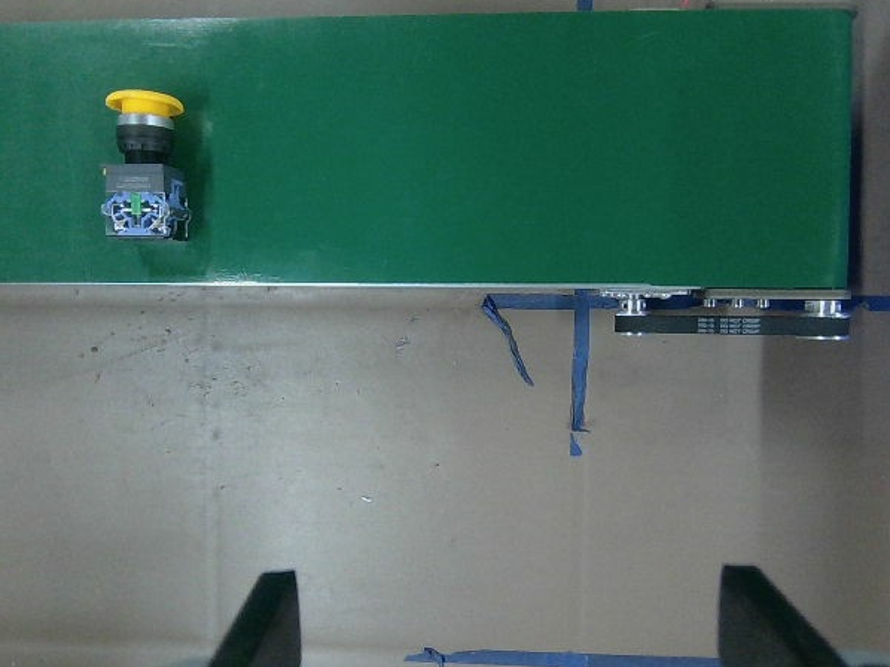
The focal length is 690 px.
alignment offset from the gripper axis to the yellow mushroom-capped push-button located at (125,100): 19.1 cm to the left; 16.5 cm up
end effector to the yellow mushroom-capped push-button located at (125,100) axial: 22.9 cm
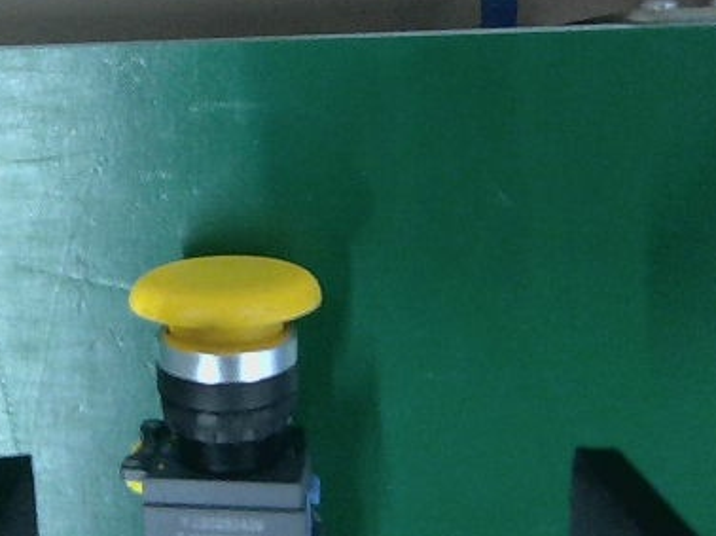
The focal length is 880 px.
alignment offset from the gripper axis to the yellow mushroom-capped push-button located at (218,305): 1.5 cm to the left; 2.6 cm up
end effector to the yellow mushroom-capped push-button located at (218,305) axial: 2.1 cm
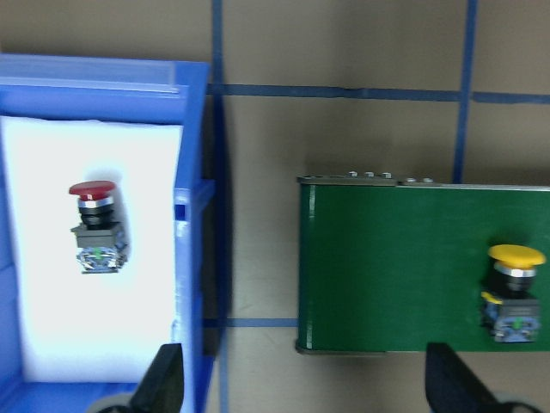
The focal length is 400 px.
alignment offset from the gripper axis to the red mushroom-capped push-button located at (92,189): 17.4 cm to the left; 5.3 cm up
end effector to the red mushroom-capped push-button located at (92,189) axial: 19.3 cm
